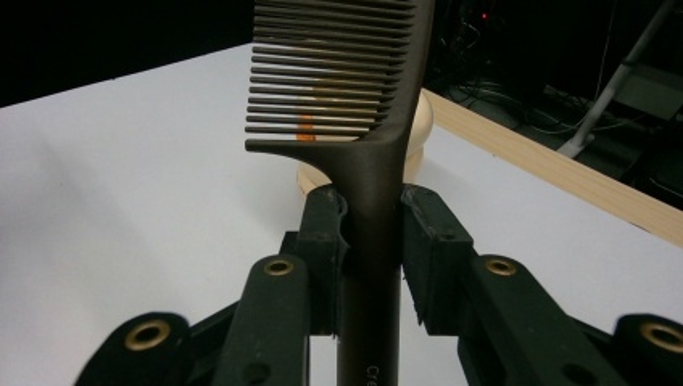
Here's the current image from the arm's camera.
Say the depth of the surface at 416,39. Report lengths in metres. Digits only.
0.081
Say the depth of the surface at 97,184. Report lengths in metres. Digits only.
0.309
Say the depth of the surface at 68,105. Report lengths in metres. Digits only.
0.393
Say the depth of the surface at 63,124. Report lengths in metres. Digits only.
0.367
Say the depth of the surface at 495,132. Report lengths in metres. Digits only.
0.441
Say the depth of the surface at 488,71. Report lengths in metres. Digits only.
1.851
